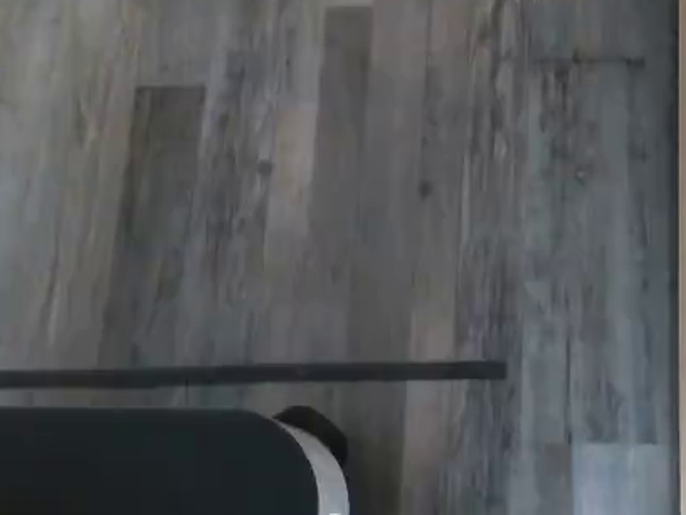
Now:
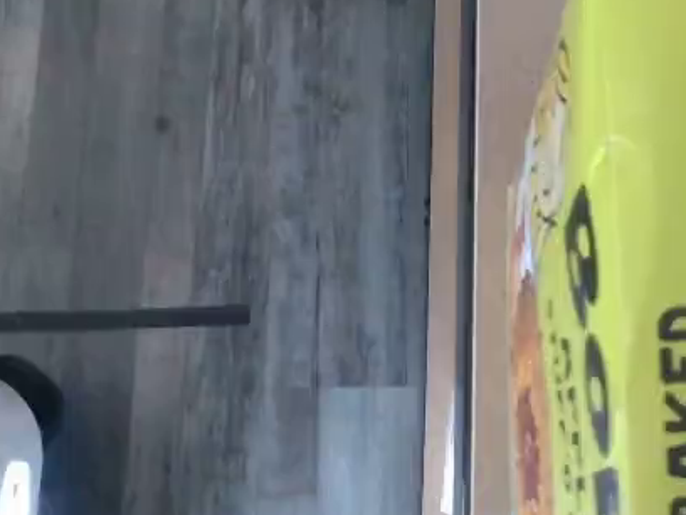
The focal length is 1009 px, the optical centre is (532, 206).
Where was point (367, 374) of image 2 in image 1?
[617, 431]
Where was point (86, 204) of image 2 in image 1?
[359, 264]
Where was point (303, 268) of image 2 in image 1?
[554, 326]
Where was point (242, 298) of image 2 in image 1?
[499, 355]
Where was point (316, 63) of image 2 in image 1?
[562, 128]
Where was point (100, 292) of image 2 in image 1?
[372, 345]
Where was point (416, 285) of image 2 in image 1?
[662, 344]
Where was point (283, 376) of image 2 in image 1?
[538, 430]
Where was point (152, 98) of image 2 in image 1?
[415, 165]
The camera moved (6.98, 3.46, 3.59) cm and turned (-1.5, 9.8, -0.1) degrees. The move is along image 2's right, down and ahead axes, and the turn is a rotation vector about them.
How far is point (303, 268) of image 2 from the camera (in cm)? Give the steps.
Same point in image 1: (554, 326)
Lens distortion: small
With the camera's turn undone = (554, 326) rotated by (1.5, -9.8, 0.1) degrees = (380, 300)
Parallax in x = 380 − 303 = 77 px
Pixels from centre = 380 − 532 = -152 px
Depth = (focal length × move right − pixels from centre × move ahead) / parallax = (1009 × 6.98 − (-152) × 3.59) / 77 = (7042.82 − (-545.68)) / 77 = 7588.5 / 77 = 98.6 cm
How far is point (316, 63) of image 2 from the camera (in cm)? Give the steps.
Same point in image 1: (562, 128)
Lens distortion: small
With the camera's turn undone = (562, 128) rotated by (1.5, -9.8, 0.1) degrees = (388, 100)
Parallax in x = 388 − 316 = 72 px
Pixels from centre = 388 − 532 = -144 px
Depth = (focal length × move right − pixels from centre × move ahead) / parallax = (1009 × 6.98 − (-144) × 3.59) / 72 = (7042.82 − (-516.96)) / 72 = 7559.78 / 72 = 105.0 cm
